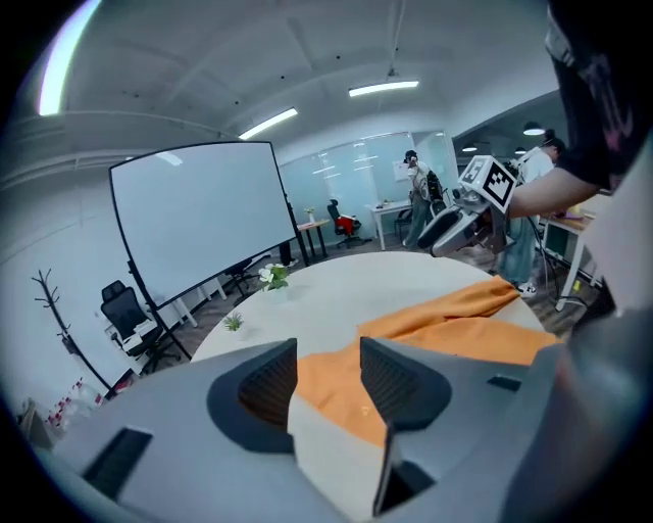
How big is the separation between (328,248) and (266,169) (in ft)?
9.327

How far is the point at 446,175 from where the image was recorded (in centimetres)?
298.9

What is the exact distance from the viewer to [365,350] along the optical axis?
0.293 ft

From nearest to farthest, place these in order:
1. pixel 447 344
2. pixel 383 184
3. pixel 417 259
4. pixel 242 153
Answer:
1. pixel 447 344
2. pixel 417 259
3. pixel 242 153
4. pixel 383 184

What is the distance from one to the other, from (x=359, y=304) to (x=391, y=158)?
13.094 ft

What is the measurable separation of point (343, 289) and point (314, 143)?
411.8 centimetres

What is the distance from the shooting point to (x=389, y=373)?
67mm

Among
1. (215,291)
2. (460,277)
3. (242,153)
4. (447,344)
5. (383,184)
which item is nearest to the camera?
(447,344)

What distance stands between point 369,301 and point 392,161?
3.950 meters

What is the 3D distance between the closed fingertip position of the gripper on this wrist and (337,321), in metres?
0.317

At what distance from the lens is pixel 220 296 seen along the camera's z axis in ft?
8.935

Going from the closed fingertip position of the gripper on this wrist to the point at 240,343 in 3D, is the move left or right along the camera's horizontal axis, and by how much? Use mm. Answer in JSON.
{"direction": "left", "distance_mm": 271}

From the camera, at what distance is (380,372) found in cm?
7.4

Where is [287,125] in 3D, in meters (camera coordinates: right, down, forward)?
(-1.027, -3.623, 3.106)

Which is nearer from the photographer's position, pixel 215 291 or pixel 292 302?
pixel 292 302

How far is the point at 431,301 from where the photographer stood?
1.048ft

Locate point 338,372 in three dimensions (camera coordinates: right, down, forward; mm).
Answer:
(20, 185, 233)

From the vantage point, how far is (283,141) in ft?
10.847

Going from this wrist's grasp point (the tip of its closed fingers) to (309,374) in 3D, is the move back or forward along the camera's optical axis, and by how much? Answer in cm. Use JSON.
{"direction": "forward", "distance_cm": 12.8}

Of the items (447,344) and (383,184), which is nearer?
(447,344)

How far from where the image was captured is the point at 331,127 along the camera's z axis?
3007 mm

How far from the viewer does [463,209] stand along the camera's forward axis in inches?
8.26

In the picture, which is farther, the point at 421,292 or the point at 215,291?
the point at 215,291

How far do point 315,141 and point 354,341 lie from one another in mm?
4356

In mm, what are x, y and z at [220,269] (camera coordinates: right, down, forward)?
(-722, 30, 928)

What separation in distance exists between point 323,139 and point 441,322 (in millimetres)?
4334

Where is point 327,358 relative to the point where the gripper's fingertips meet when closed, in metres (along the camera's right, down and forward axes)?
(-0.008, 0.122, 0.153)
